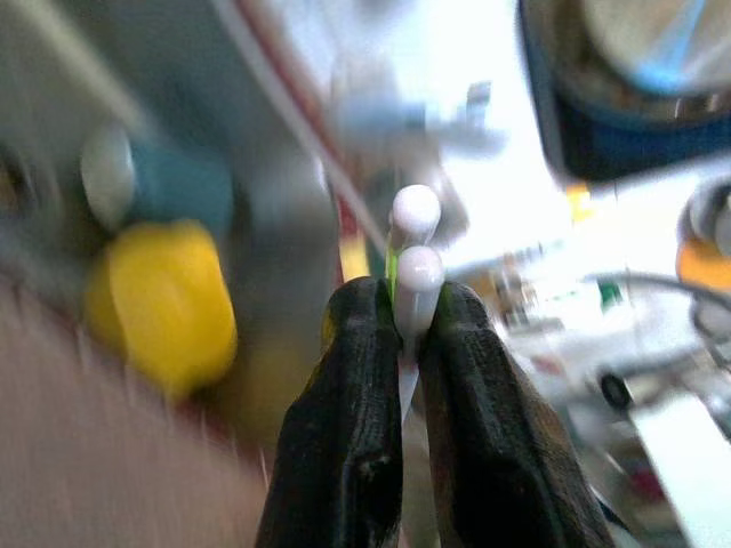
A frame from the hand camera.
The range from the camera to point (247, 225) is 48.1 centimetres.
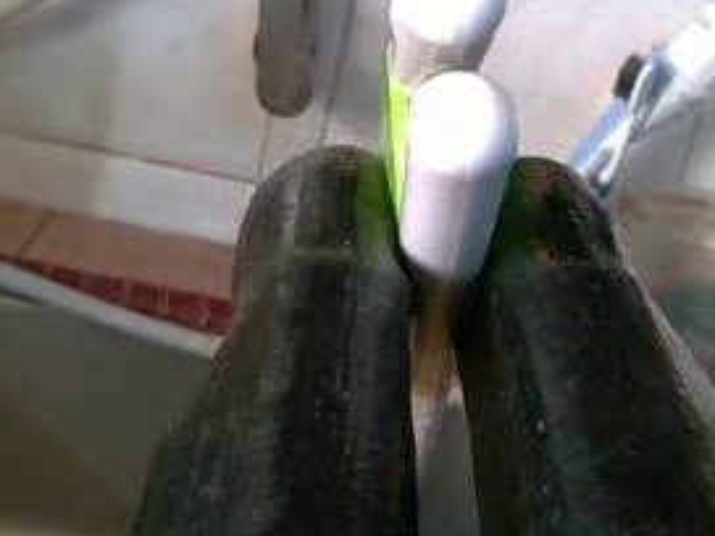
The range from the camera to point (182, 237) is 57.6 centimetres.
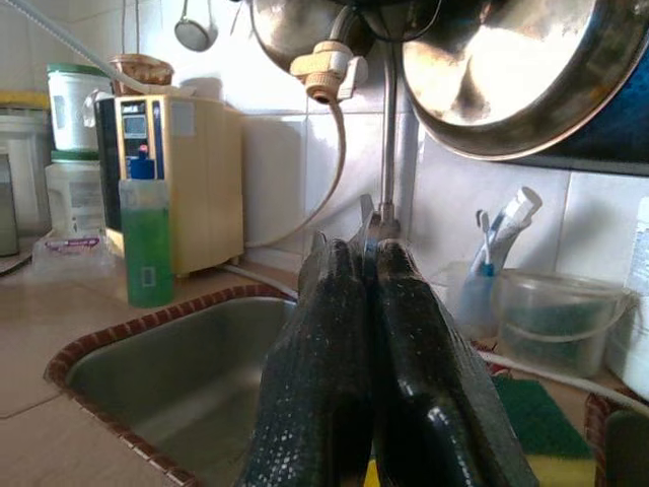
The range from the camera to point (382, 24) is 46.4 centimetres.
